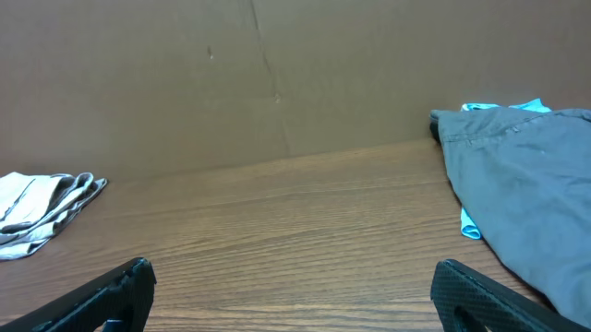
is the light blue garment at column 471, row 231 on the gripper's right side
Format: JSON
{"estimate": true}
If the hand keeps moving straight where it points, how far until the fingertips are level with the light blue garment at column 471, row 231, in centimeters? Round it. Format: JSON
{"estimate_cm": 21}
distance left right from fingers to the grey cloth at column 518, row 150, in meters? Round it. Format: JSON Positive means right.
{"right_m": 0.29}
